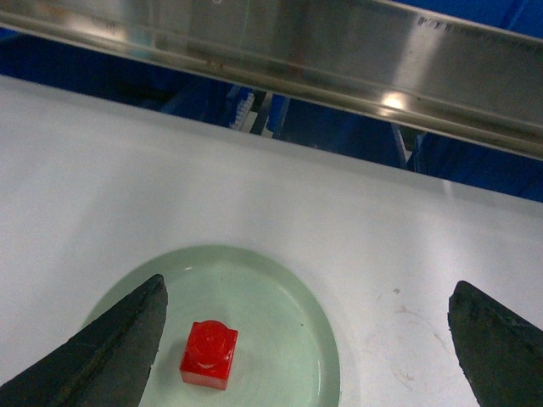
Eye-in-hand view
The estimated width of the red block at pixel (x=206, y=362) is 30mm.
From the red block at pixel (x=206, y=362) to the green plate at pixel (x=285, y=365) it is 74mm.
